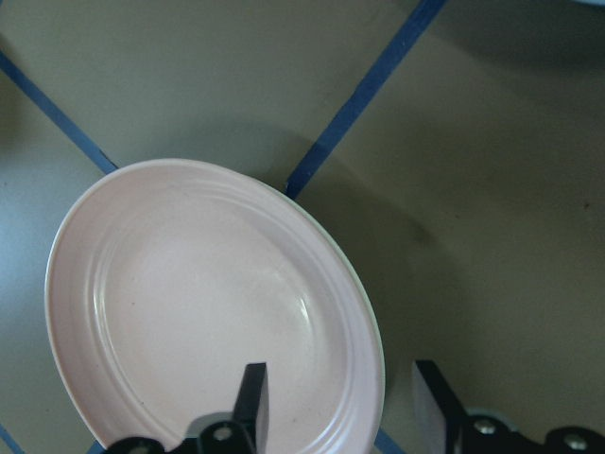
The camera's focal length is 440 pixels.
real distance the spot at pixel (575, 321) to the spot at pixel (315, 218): 12.9 cm.
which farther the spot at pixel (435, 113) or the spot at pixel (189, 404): The spot at pixel (189, 404).
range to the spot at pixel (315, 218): 23.1 cm.
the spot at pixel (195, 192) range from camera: 23.9 cm.
